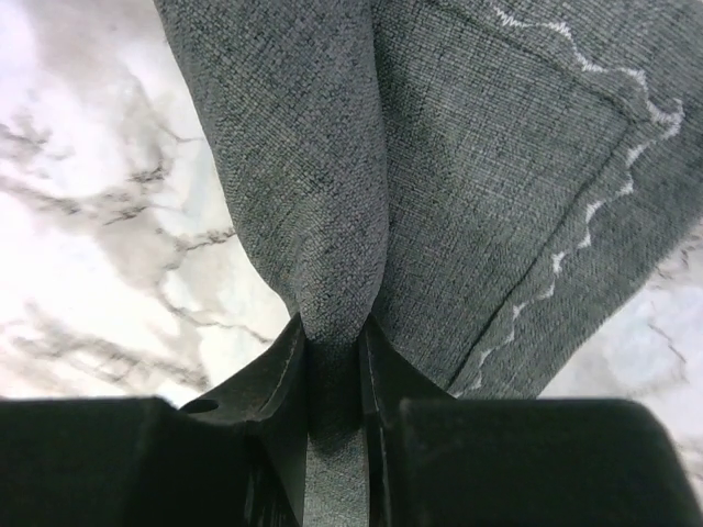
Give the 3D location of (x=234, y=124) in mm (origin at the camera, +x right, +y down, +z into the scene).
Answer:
(-33, -39, 117)

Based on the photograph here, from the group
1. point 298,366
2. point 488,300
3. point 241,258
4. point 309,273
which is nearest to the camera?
point 298,366

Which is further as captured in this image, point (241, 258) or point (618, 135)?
point (241, 258)

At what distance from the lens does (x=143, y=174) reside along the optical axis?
16.1 centimetres

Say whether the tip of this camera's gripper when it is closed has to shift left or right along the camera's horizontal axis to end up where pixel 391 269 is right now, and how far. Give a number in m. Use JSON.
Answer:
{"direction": "right", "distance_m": 0.019}

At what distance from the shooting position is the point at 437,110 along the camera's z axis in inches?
4.86

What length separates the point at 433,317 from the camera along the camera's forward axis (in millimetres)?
151

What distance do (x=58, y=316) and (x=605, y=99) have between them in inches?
9.60

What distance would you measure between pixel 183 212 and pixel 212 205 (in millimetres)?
13

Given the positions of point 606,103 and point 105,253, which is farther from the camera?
point 105,253

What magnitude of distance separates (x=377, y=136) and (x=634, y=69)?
6.6 centimetres

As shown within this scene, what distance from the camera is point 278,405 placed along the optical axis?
0.073 meters

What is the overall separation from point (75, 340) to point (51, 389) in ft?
0.164

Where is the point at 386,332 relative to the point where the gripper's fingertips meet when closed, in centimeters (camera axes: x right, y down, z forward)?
(1.8, 0.5, 0.9)

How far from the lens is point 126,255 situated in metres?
0.181

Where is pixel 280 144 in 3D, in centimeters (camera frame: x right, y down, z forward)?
(-2.0, -3.2, 11.4)

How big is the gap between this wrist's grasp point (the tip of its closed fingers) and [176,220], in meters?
0.075

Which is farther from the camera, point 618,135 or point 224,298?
point 224,298

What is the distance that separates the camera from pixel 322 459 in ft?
0.449

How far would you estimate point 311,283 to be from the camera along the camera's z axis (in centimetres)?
11.9

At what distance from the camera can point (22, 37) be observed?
151mm

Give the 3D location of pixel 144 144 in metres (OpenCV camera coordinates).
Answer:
(-0.076, -0.044, 0.155)

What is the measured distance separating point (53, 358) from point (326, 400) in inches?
7.17

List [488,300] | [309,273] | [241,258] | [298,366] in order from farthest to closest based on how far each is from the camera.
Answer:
1. [241,258]
2. [488,300]
3. [309,273]
4. [298,366]

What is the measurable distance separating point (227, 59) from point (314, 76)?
23 mm

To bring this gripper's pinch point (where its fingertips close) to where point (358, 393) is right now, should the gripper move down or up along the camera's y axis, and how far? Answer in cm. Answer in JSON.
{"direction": "down", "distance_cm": 1.9}

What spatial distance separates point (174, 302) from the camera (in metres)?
0.184
